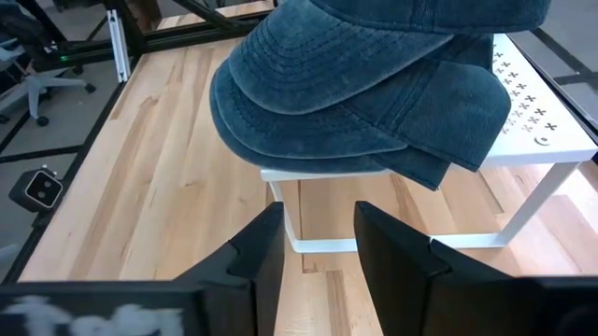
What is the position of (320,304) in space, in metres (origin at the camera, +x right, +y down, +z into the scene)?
(0.023, 0.142, 0.310)

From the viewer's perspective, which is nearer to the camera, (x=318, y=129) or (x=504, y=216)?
(x=318, y=129)

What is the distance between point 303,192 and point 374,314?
16.7 centimetres

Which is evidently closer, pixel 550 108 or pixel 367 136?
pixel 367 136

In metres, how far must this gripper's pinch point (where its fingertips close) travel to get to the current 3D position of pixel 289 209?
0.28

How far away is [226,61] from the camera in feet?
0.80

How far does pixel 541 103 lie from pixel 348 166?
0.16 metres

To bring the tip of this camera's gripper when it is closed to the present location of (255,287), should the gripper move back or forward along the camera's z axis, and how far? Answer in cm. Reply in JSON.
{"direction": "back", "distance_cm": 5.1}

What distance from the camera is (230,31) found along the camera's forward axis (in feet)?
2.33

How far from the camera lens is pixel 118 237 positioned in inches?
15.81

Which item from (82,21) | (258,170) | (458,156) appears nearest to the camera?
(458,156)

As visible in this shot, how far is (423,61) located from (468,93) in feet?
0.11

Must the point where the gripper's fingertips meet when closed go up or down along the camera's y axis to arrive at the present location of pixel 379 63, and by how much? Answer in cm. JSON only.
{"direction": "up", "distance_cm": 7.9}

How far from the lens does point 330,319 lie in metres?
0.30

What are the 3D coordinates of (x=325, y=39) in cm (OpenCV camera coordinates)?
(1.7, -7.8, 18.7)

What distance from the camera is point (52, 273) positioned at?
1.250 feet

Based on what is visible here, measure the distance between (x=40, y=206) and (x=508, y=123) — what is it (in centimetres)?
57.0

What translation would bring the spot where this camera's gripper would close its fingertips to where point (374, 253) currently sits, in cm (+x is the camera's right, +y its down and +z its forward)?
(1.2, 0.7, -2.1)

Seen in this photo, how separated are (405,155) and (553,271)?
0.764ft

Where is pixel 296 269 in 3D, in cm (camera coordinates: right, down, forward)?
(-0.1, 11.4, 33.7)

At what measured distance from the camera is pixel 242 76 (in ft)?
0.72

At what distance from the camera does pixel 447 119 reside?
18.4 centimetres

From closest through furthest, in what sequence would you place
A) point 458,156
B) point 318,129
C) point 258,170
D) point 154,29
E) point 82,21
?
point 458,156
point 318,129
point 258,170
point 154,29
point 82,21

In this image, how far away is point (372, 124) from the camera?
197mm

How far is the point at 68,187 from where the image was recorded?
47.4 cm

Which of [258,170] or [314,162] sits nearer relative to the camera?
[314,162]

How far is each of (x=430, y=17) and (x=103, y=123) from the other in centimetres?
60.1
